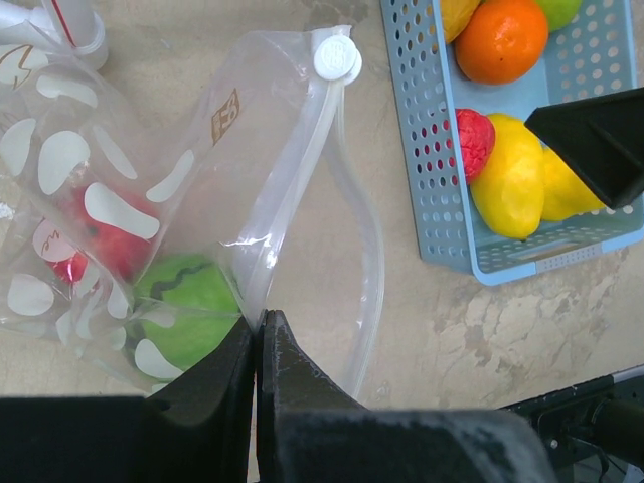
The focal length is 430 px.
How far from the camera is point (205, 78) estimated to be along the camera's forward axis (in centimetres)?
34.6

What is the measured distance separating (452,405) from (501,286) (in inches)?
5.33

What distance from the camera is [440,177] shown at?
14.70 inches

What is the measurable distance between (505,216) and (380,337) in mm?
160

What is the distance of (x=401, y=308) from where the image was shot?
0.428 meters

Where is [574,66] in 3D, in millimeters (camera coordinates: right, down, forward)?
(253, -176, 456)

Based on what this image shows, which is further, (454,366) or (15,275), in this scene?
(454,366)

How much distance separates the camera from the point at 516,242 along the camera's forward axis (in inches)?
17.45

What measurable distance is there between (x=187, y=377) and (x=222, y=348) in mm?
17

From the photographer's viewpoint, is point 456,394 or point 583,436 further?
point 583,436

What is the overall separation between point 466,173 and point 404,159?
0.214ft

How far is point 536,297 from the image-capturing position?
1.627ft

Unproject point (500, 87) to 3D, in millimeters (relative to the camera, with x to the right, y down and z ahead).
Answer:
(183, -159, 460)

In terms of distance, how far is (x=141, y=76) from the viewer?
0.327 metres

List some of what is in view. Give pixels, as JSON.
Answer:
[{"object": "green striped fruit", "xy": [192, 306]}, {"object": "white slider", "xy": [336, 57]}, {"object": "zipper strip", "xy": [297, 182]}, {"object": "red fruit", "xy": [111, 235]}]

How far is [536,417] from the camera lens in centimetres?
49.3

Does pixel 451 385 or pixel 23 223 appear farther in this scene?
pixel 451 385

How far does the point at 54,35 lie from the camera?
0.247 meters
